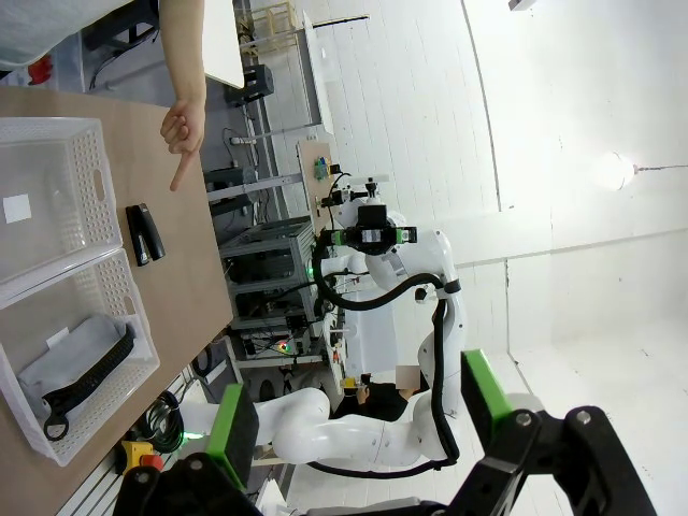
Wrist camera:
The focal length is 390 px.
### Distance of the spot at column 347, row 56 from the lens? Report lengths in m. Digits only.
3.9

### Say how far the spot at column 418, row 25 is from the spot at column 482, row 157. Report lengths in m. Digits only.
1.6

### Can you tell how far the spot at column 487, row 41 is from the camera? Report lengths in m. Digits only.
3.6

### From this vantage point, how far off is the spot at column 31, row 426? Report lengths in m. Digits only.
0.3

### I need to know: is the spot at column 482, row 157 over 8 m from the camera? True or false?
false

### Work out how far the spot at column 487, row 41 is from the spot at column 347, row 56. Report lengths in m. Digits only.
1.6

